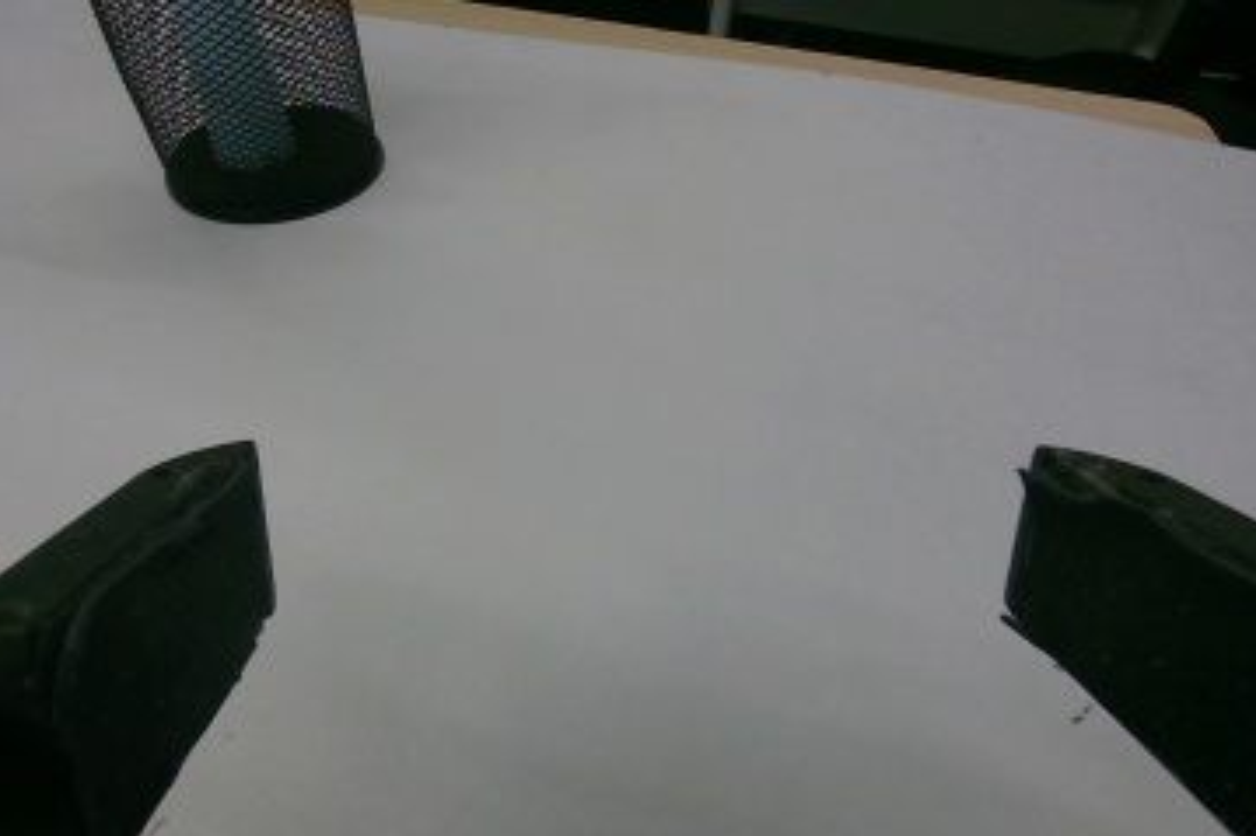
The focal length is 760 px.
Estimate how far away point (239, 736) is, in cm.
15.0
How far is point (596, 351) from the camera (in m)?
0.230
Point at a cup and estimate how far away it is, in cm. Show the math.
Position in the image: (250, 92)
Opposite edges: (138, 111), (369, 111)
Size in the image = 369 - 138 = 231 px
Actual size: about 7.6 cm
Depth = focal length * actual size / size in the image = 760 * 7.6 / 231 = 25.0 cm
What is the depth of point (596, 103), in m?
0.344
